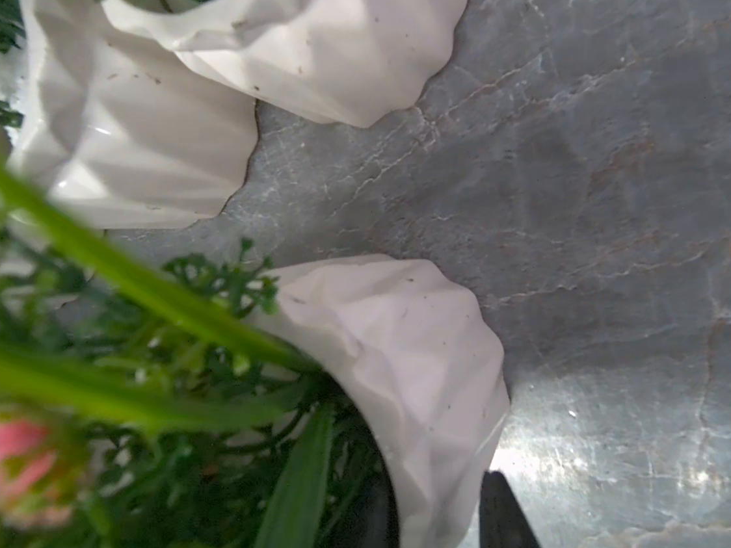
Operator: i need the depth for point column 564, row 57
Robot: 136 millimetres
Operator: How far is point column 566, row 340 from me, looking through this camera?
Robot: 144 millimetres
Operator: What's the distance from my viewpoint to point column 254, row 225?
Robot: 201 millimetres
Operator: Depth estimate for point column 501, row 22, please.
Robot: 145 millimetres
Operator: Could you tell me how far apart point column 564, row 57 and point column 254, row 225 really are?
Robot: 140 millimetres
Operator: I'd like the distance from the camera to point column 65, row 34.
Robot: 131 millimetres
Operator: Compare the depth of point column 338, row 493 and point column 682, row 298; which is closer to the camera?
Robot: point column 338, row 493
Operator: How far do you reckon point column 682, row 298 is from point column 566, row 340?
Robot: 38 millimetres
